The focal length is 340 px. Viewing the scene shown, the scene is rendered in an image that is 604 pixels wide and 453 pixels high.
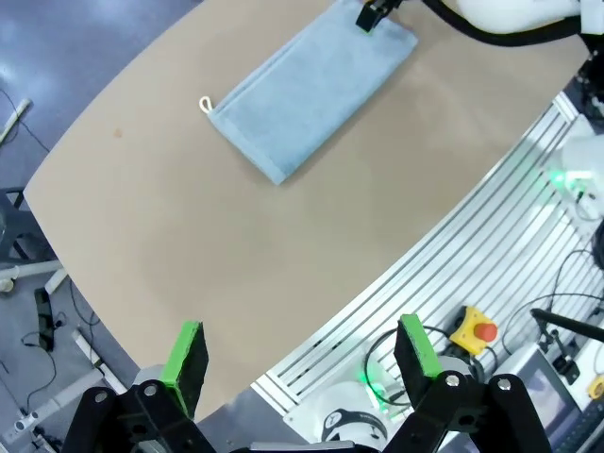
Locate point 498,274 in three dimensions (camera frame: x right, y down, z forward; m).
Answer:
(0.441, 0.092, 0.674)

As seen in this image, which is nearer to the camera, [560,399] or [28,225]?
[560,399]

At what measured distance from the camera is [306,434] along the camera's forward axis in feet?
2.184

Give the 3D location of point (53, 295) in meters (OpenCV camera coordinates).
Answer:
(-1.304, 0.332, 1.453)

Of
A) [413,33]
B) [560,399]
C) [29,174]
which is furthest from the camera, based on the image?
[29,174]

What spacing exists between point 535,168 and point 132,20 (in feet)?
6.297

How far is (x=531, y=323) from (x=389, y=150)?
1.833ft

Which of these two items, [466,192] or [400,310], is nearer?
[466,192]

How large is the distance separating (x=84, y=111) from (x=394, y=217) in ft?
2.015

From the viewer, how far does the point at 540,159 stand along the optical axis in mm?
664

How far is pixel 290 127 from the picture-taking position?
54.0cm

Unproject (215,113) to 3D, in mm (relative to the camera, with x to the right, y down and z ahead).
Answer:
(-144, -200, 542)

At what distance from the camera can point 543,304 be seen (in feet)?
2.202

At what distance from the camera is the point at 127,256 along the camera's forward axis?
0.551m

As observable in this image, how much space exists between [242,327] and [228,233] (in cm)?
15.5

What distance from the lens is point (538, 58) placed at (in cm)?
52.5

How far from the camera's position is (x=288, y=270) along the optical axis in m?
0.544

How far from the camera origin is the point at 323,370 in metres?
0.685

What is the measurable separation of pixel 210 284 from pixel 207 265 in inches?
1.25

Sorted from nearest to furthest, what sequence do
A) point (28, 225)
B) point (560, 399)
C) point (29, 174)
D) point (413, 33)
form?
point (413, 33) → point (560, 399) → point (28, 225) → point (29, 174)

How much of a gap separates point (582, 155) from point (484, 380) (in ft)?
1.878

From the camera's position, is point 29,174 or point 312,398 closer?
point 312,398

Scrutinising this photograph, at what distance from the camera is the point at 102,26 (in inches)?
56.53
